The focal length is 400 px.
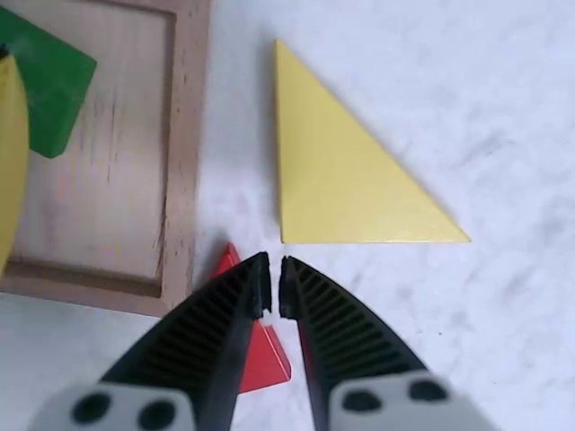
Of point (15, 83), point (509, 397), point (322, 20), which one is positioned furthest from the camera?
point (509, 397)

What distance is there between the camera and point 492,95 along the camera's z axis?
13.7 cm

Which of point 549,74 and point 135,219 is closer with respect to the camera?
point 549,74

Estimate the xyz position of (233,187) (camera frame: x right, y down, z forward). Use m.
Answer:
(-0.024, -0.011, 0.151)

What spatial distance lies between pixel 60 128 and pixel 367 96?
0.10m

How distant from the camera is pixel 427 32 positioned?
130mm

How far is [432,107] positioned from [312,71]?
43 millimetres

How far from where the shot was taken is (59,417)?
6.8 centimetres

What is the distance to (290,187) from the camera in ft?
0.46

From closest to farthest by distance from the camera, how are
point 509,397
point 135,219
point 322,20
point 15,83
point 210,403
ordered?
point 210,403 < point 15,83 < point 322,20 < point 135,219 < point 509,397

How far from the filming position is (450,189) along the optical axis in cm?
15.0

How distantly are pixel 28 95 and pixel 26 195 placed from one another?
4.1 cm

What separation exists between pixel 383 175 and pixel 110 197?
100mm

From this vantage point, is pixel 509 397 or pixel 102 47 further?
pixel 509 397

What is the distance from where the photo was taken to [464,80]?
13.5 cm

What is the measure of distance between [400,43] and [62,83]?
0.11 metres

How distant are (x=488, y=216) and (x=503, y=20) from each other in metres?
0.07

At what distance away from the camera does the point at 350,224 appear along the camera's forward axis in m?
0.15

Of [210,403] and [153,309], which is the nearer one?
[210,403]

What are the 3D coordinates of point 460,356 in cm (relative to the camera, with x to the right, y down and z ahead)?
(7.2, 6.2, 17.9)

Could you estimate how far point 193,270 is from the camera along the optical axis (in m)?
0.16

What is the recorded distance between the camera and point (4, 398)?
196 mm

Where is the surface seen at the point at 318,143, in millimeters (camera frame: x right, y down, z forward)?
(8, -24, 135)
